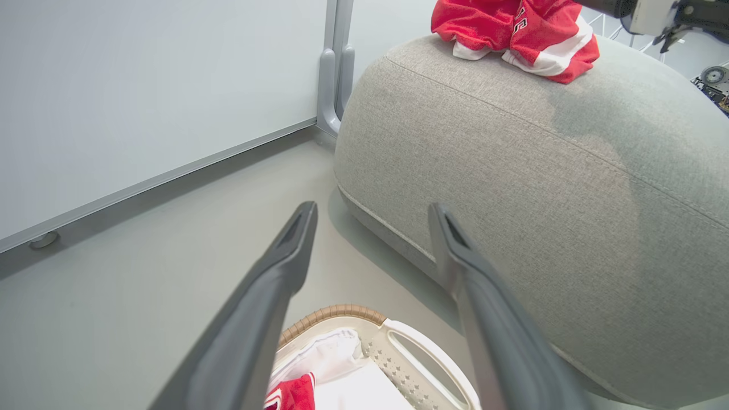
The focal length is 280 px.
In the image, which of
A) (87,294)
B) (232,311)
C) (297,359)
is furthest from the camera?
(87,294)

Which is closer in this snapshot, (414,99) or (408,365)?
(408,365)

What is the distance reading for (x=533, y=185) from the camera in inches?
10.98

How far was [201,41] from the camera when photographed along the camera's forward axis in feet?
1.349

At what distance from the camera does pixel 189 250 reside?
46.1cm

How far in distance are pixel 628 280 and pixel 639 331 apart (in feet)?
0.193

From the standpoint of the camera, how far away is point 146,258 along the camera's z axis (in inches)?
17.13

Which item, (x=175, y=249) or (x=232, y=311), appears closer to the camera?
(x=232, y=311)

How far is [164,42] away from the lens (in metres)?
0.374

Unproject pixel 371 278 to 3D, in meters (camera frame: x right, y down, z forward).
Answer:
(0.010, 0.148, 0.488)

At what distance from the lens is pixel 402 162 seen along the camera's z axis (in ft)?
1.182

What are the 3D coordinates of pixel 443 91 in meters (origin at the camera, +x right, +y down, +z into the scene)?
(0.090, -0.120, 0.321)

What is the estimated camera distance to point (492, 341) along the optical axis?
61 mm

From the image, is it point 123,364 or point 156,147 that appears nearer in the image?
point 123,364

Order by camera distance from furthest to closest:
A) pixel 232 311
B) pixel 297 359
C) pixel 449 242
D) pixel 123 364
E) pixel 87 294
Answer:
1. pixel 87 294
2. pixel 123 364
3. pixel 297 359
4. pixel 449 242
5. pixel 232 311

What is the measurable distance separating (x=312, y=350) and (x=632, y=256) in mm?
326

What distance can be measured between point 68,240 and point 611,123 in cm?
76.8

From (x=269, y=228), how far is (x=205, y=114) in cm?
23.1

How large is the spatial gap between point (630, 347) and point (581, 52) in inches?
13.38

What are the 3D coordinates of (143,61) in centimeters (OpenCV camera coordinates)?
(-30.6, -18.3, 36.7)

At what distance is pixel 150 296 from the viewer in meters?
0.395

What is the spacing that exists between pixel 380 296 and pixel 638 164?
37.5 centimetres

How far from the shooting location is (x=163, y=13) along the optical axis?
13.99 inches
